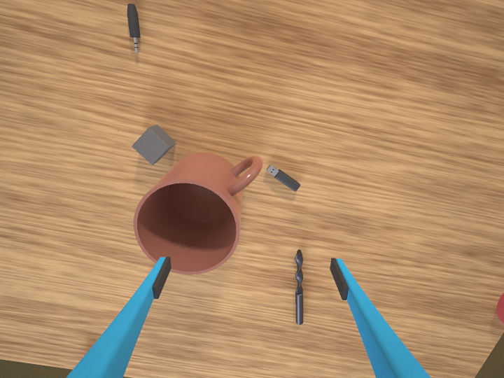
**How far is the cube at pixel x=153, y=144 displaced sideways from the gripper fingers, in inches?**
To line the gripper up with the cube at pixel x=153, y=144, it needs to move 4.0 in left.

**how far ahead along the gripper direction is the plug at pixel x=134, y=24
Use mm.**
In the gripper's forward direction, the gap from the tips to the plug at pixel x=134, y=24 measures 172 mm.

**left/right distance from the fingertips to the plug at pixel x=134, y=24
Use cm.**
The arm's lateral step to align the jaws with the plug at pixel x=134, y=24 is 11.3 cm left.

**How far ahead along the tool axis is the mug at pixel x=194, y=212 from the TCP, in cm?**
The forward offset of the mug at pixel x=194, y=212 from the gripper's fingertips along the gripper's pointing direction is 16.7 cm.

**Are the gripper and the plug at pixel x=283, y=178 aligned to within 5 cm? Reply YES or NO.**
YES.

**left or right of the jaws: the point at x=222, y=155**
To center on the point at x=222, y=155, the arm must translate left.

